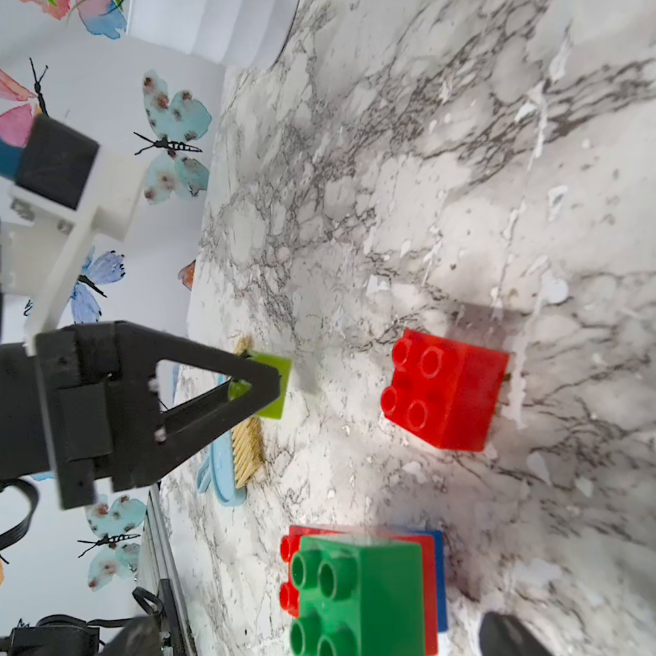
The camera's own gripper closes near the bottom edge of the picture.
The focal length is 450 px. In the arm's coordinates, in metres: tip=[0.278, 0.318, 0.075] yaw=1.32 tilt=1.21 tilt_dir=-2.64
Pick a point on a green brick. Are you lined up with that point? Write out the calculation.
Green brick: pixel (357, 615)
Where the gripper would land, going straight down: (379, 638)
Error right in the image ≈ -0.003 m
Error up in the image ≈ 0.003 m
Image right, in the arm's axes = (cos(yaw), sin(yaw)) = (cos(1.32), sin(1.32)) = (0.248, 0.969)
Image up, in the arm's axes = (-sin(yaw), cos(yaw)) = (-0.969, 0.248)
Move = error right * image right + error up * image up = -0.003 * (0.248, 0.969) + 0.003 * (-0.969, 0.248) = (-0.004, -0.002) m
Target = tip + move = (0.278, 0.318) + (-0.004, -0.002) = (0.274, 0.316) m
Length of the move = sqrt((-0.004)^2 + (-0.002)^2) = 0.004 m
Lined up (within 0.02 m)? 0.004 < 0.02, so yes
